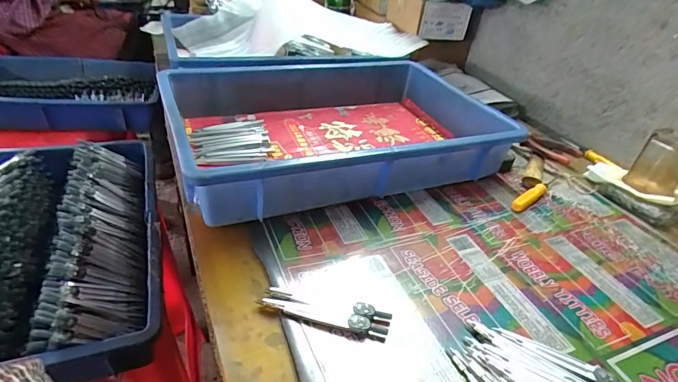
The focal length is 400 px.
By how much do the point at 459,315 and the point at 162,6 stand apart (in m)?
1.25

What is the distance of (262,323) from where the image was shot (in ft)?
1.09

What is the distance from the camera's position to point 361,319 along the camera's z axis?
338 millimetres

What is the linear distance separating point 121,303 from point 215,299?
202 mm

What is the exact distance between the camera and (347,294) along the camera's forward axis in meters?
0.36

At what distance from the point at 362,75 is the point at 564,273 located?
43.7 centimetres

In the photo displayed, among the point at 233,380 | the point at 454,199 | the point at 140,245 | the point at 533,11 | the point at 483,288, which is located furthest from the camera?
the point at 533,11

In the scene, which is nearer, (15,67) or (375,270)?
(375,270)

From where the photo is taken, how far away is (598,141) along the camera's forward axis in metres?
0.64

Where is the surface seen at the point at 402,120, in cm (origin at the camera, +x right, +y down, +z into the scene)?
(11.0, -12.3, 69.4)

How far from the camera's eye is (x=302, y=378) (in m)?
0.30

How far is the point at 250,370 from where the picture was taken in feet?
0.99

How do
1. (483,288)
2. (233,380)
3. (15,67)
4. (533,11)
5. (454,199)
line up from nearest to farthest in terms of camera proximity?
1. (233,380)
2. (483,288)
3. (454,199)
4. (533,11)
5. (15,67)

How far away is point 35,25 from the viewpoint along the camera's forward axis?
1125 millimetres

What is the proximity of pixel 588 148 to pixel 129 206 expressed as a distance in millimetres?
743

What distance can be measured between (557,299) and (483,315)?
0.279ft

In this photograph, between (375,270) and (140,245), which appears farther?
(140,245)

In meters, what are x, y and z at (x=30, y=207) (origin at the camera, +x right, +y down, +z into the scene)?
(-0.451, 0.024, 0.584)

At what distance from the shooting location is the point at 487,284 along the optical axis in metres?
0.40

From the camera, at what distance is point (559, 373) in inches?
12.28

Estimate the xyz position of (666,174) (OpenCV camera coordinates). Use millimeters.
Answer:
(431, -22, 525)

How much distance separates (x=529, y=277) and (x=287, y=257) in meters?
0.25

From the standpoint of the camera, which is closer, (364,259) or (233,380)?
(233,380)
